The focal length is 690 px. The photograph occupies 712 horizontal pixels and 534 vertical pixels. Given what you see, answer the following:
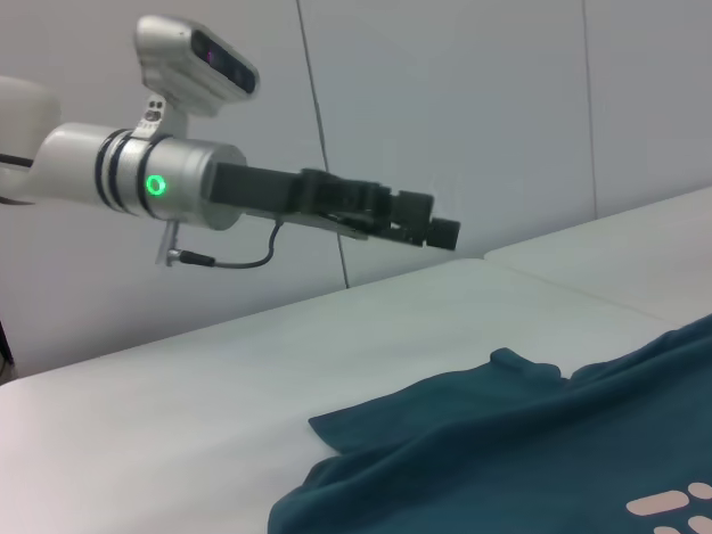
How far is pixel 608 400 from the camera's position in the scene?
19.62 inches

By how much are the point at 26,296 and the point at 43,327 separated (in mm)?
42

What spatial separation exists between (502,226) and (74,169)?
678 mm

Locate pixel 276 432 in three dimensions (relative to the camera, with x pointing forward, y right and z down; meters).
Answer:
(0.564, -0.065, 0.135)

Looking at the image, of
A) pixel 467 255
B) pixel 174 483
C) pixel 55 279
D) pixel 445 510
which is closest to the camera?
pixel 445 510

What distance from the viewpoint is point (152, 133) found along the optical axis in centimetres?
44.9

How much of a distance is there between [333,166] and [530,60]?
313 mm

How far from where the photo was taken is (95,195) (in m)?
0.45

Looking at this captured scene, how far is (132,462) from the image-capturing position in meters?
0.56

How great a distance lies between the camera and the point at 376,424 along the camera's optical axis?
0.54 metres

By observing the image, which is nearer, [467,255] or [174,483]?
[174,483]

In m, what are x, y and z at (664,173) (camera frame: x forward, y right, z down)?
(1.062, 0.473, -0.143)

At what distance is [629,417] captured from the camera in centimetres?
47.3

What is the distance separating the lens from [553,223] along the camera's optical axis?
3.359ft

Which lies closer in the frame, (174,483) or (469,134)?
(174,483)

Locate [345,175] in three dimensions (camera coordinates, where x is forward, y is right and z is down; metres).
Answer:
(0.910, -0.014, -0.121)

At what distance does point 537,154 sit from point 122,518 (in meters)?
0.74

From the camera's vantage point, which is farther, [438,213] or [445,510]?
[438,213]

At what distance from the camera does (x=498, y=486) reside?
428 mm

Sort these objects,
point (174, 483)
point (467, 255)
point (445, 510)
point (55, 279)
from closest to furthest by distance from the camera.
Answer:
point (445, 510) < point (174, 483) < point (55, 279) < point (467, 255)

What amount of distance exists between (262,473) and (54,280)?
455 mm

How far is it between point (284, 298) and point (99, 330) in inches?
9.13

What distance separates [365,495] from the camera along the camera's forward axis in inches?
17.28
